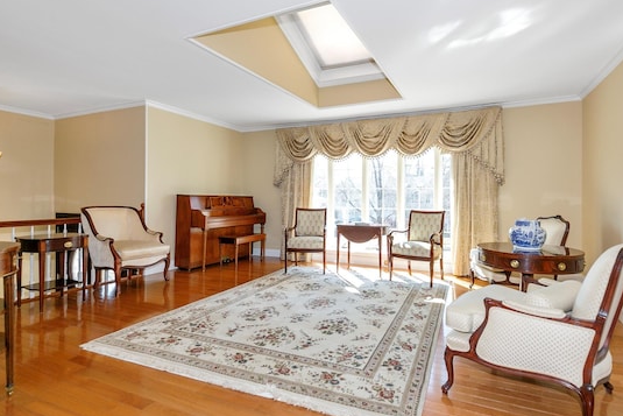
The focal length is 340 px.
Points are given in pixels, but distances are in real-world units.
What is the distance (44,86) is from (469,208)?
5.72m

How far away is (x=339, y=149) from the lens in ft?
18.3

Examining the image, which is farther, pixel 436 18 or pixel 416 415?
pixel 436 18

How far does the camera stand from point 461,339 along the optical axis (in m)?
1.91

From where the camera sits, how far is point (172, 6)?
2.44 meters

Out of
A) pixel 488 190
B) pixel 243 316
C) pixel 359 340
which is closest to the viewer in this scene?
pixel 359 340

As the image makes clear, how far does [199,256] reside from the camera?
520cm

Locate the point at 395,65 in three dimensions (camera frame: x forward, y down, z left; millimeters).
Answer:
(3361, -1426, -845)

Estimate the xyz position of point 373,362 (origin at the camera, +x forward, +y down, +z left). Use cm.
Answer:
(228, 104, -42)

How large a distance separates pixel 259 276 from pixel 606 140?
4340 millimetres

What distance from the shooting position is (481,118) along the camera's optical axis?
15.2 feet

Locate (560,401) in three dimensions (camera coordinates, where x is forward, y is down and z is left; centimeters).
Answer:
(182, 106, -137)

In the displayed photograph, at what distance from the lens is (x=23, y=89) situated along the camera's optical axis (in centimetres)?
441

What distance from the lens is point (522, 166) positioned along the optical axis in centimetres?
455

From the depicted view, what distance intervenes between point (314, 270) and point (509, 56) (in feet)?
11.8

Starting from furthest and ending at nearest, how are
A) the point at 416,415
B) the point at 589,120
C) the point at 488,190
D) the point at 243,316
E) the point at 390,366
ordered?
the point at 488,190, the point at 589,120, the point at 243,316, the point at 390,366, the point at 416,415

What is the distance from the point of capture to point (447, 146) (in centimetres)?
483

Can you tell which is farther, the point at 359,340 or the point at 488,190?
the point at 488,190

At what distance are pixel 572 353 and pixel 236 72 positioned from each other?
366 cm

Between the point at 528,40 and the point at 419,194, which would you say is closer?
the point at 528,40

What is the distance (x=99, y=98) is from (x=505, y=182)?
574 centimetres

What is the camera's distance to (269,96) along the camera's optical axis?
176 inches

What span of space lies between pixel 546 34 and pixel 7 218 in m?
7.12
